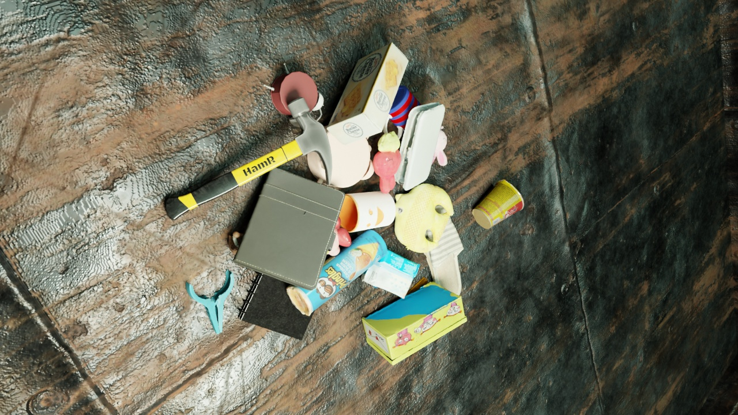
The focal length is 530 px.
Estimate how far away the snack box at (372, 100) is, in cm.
106.9
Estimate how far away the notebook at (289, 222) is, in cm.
101.4
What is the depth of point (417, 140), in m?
1.162
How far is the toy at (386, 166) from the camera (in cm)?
115.4
